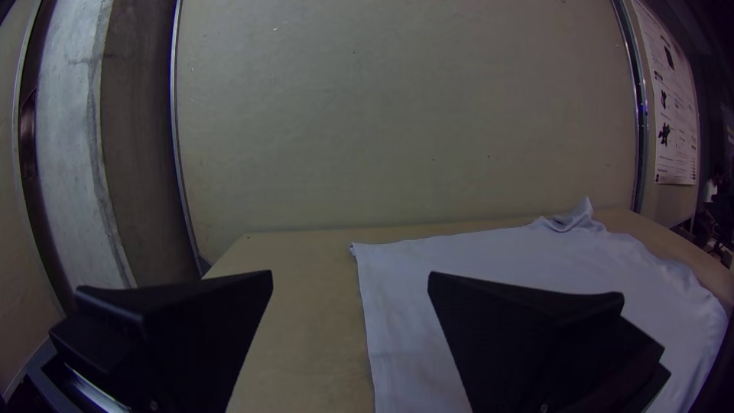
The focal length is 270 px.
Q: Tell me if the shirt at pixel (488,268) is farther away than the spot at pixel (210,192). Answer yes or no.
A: No
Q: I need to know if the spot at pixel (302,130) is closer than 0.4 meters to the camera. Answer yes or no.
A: No
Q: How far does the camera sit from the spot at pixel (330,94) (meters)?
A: 0.517
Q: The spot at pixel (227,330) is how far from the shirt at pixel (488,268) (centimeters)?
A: 38.4
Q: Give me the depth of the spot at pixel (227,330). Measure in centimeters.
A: 6.7
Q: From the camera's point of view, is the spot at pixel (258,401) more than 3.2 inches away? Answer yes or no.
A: Yes
